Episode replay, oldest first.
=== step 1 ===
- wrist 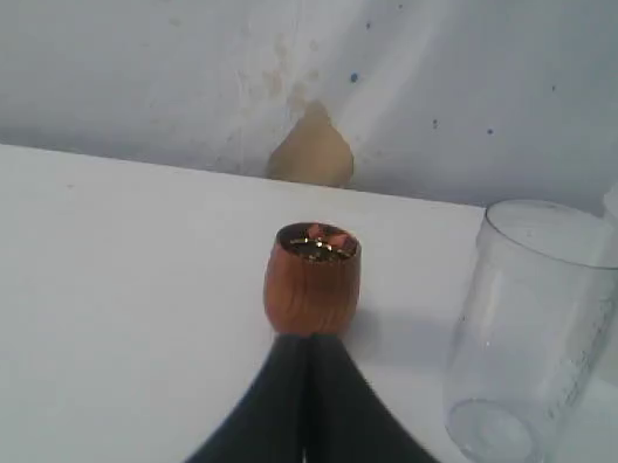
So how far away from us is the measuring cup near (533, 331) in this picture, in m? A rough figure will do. 0.31 m
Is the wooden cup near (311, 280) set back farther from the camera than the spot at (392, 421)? yep
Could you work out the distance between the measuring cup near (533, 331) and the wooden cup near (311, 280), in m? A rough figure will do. 0.15 m
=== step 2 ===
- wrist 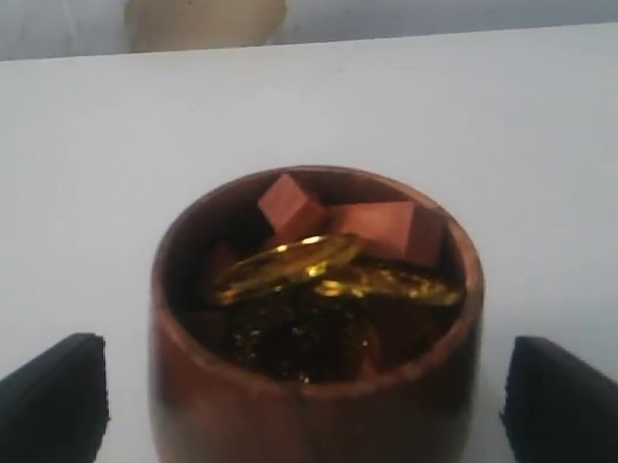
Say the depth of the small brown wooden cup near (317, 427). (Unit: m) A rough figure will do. 0.10 m
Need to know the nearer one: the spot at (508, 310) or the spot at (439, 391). the spot at (439, 391)
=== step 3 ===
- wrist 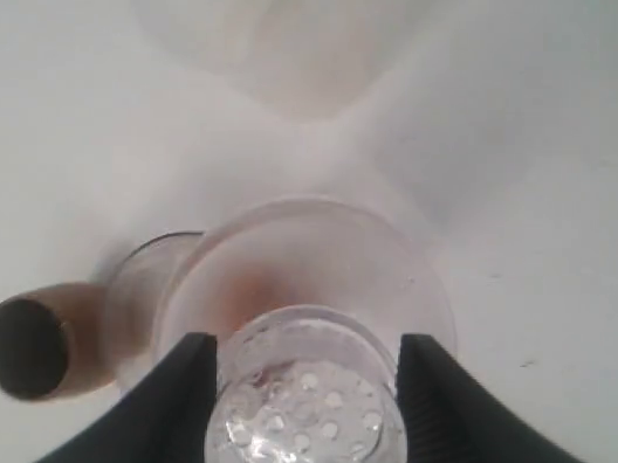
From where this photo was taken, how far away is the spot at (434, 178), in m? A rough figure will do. 0.36 m
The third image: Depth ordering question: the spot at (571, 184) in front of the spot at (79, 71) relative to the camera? yep
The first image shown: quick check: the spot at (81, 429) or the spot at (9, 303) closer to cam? the spot at (81, 429)
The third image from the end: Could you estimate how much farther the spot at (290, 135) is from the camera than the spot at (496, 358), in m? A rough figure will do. 0.43 m
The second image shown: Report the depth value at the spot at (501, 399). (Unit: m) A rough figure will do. 0.12 m
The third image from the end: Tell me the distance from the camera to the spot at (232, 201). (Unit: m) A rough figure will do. 0.67 m
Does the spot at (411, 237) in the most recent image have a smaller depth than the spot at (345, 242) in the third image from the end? yep
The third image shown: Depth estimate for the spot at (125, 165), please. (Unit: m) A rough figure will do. 0.43 m
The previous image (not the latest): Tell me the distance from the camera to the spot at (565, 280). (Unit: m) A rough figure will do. 0.23 m
